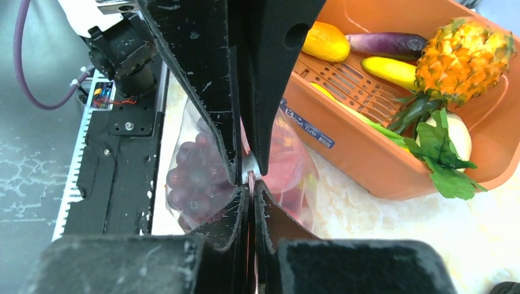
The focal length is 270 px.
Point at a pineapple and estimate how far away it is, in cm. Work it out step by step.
Location: (468, 52)
Endpoints: (417, 65), (479, 94)
Apparent size = √((479 − 417)² + (94 − 65)²) = 68 px
True size ≈ 8.7 cm
Distance = focal length × true size / apparent size = 270 × 8.7 / 68 = 34.5 cm
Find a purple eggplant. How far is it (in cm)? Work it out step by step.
Location: (394, 45)
Endpoints: (385, 56), (386, 32)
Apparent size = √((386 − 385)² + (56 − 32)²) = 24 px
True size ≈ 3.9 cm
Distance = focal length × true size / apparent size = 270 × 3.9 / 24 = 43.9 cm
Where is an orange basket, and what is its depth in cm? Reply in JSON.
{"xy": [379, 165], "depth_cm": 33.3}
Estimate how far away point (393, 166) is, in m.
0.31
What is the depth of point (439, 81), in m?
0.34
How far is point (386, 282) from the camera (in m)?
0.03
